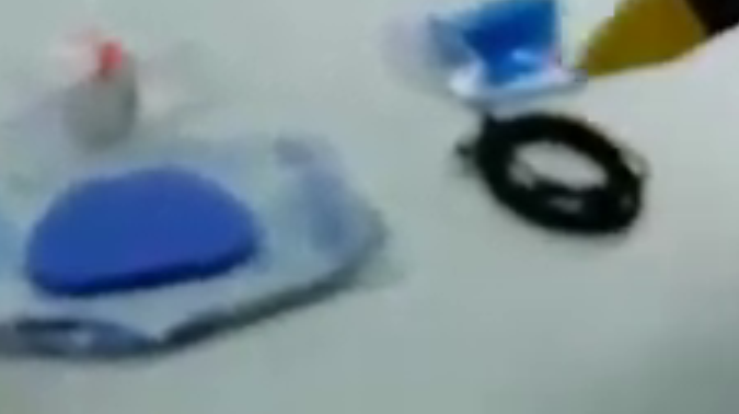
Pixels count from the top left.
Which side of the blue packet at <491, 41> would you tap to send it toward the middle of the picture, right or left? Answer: right
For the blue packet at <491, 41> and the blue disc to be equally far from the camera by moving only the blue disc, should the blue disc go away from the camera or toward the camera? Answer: away from the camera
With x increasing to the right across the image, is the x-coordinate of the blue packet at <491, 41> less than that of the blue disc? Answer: no
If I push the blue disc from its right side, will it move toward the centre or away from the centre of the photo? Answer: away from the centre
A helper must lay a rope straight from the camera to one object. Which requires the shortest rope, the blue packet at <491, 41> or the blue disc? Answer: the blue disc
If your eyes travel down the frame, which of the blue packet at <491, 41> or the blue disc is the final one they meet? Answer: the blue disc
